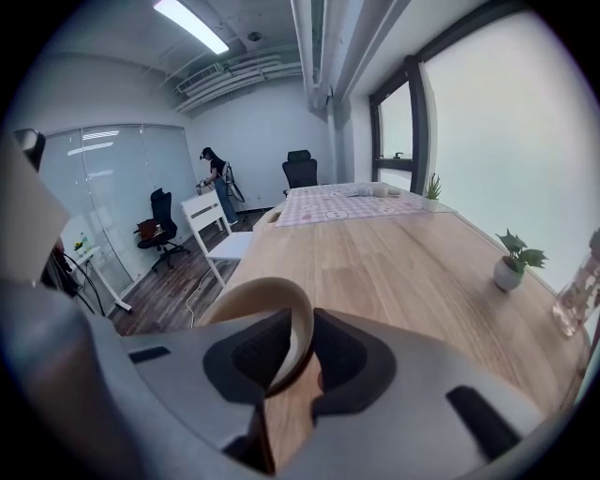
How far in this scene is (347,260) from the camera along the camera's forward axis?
0.26m

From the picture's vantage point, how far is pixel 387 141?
1.33 m

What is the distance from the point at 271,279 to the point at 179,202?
337.0cm

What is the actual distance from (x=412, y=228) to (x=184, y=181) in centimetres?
371.3

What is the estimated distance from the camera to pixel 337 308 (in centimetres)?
17.4

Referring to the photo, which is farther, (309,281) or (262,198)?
(262,198)

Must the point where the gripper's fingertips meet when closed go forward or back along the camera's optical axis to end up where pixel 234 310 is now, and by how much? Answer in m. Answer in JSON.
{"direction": "forward", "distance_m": 0.033}

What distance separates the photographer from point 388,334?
62 millimetres

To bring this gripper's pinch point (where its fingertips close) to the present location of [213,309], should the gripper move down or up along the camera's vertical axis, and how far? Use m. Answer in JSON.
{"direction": "down", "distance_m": 0.026}

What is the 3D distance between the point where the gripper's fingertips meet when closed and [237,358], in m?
0.06

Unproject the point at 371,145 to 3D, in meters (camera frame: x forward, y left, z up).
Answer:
(1.557, -0.885, 1.236)

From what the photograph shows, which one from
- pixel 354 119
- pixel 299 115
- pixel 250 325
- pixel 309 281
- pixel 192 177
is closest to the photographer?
pixel 250 325

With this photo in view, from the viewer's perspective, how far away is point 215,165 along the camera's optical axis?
7.134ft

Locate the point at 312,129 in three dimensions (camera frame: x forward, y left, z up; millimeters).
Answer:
(2309, -155, 2106)

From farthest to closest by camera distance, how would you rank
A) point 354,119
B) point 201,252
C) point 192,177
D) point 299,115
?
point 192,177, point 299,115, point 201,252, point 354,119

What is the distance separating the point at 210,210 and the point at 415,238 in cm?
130.2

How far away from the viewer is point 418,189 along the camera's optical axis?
2.994 feet

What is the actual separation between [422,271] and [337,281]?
0.15 metres

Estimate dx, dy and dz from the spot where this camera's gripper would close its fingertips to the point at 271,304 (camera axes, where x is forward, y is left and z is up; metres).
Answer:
(0.044, 0.031, -0.021)

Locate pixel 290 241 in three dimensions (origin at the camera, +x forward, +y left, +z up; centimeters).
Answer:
(35.4, 3.6, -0.5)

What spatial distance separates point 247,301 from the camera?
0.482ft

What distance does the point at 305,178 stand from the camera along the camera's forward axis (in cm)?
207.1

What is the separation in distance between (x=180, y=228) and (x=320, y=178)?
3.04 metres

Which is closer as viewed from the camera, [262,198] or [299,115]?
[299,115]

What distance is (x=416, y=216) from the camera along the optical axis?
397 millimetres

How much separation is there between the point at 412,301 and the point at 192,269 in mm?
2149

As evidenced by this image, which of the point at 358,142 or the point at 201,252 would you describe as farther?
the point at 201,252
